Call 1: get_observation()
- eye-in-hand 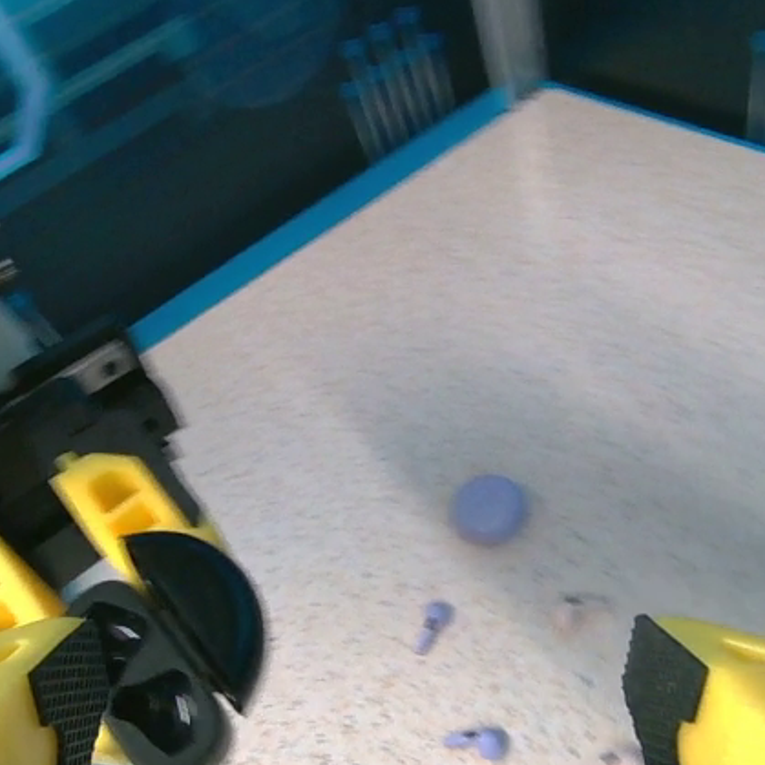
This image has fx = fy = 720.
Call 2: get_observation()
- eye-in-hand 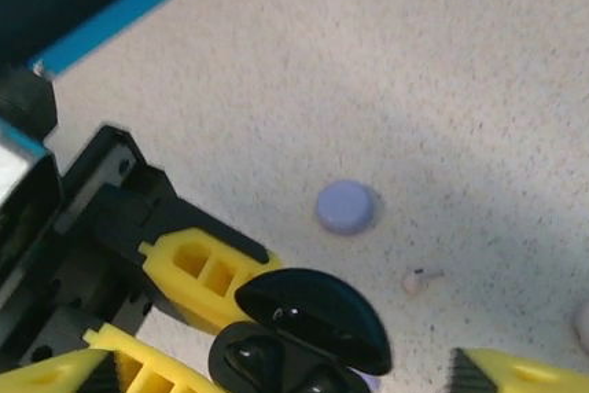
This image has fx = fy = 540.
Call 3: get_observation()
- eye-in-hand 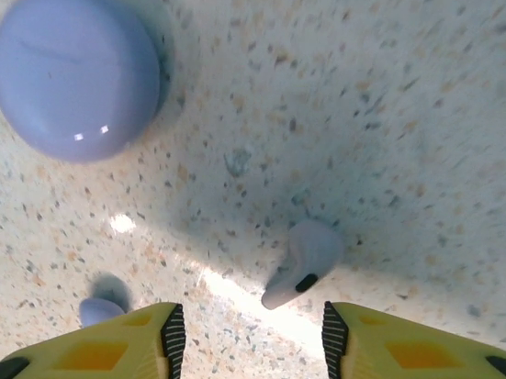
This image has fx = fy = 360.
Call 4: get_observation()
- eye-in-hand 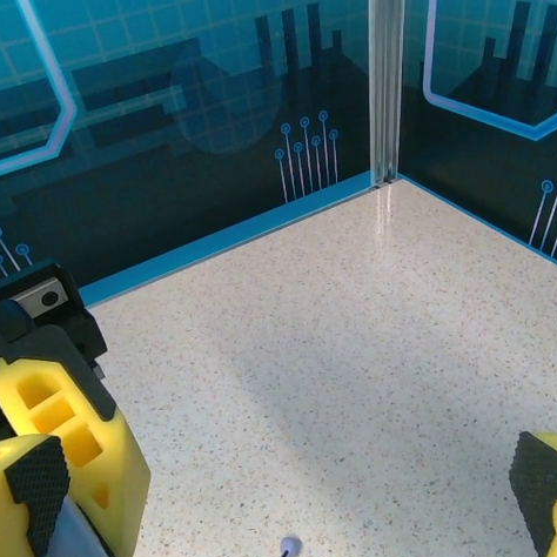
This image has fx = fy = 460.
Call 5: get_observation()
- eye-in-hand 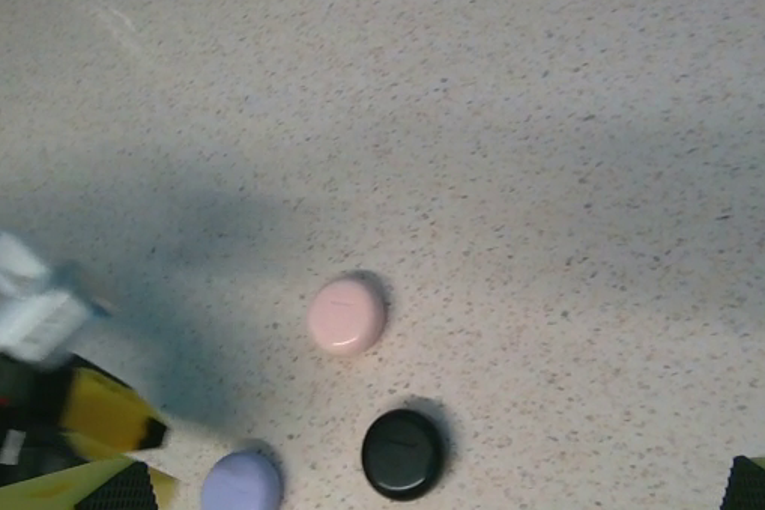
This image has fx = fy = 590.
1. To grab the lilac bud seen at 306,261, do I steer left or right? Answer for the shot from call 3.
right
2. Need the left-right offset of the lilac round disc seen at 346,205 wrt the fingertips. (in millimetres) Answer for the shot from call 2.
right 57 millimetres
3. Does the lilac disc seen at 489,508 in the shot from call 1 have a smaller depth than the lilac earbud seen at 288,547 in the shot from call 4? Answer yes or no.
no
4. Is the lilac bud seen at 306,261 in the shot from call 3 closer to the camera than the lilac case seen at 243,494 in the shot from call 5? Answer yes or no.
yes
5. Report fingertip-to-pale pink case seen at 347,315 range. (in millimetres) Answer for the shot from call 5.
267 millimetres
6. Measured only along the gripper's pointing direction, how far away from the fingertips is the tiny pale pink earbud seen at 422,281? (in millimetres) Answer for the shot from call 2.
277 millimetres
